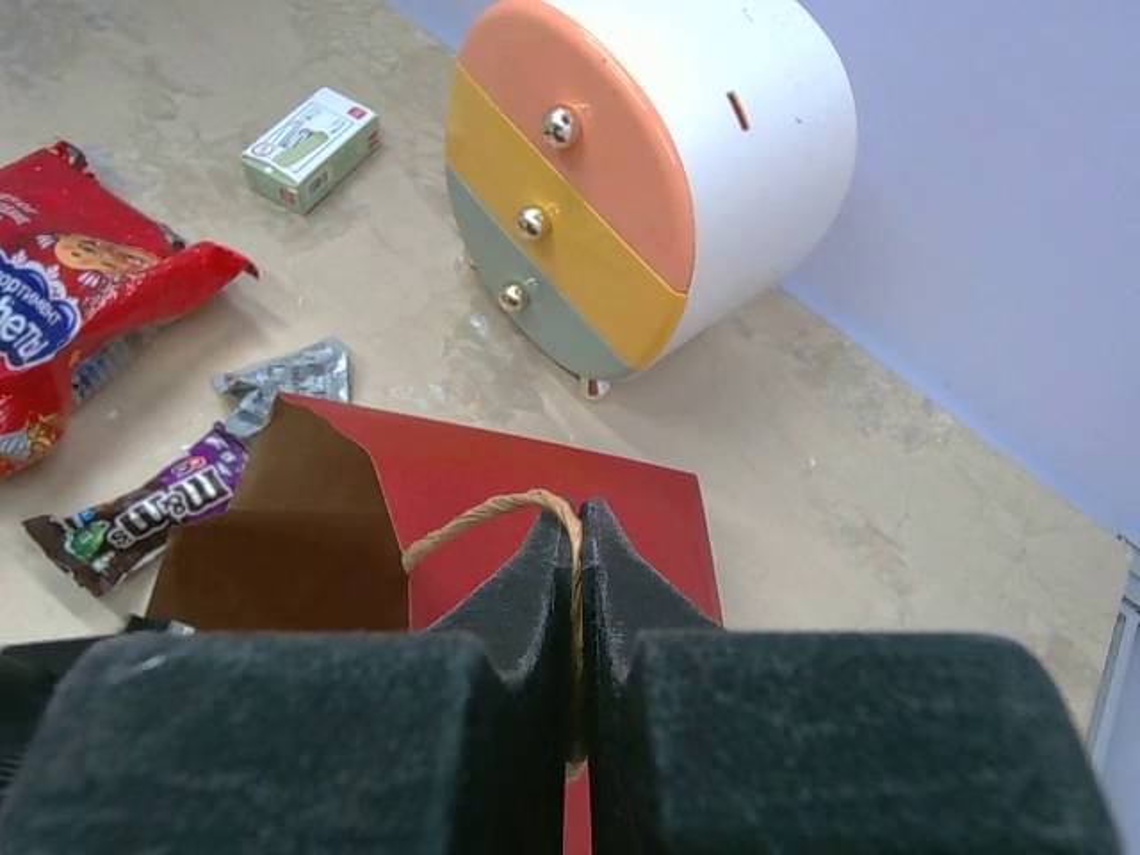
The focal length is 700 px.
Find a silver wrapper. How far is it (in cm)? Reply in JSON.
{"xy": [314, 373], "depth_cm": 49.0}
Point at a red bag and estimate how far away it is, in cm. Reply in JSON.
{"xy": [93, 271], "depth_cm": 41.5}
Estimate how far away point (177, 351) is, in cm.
49.6
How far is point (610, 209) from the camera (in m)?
0.399
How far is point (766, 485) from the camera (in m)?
0.563
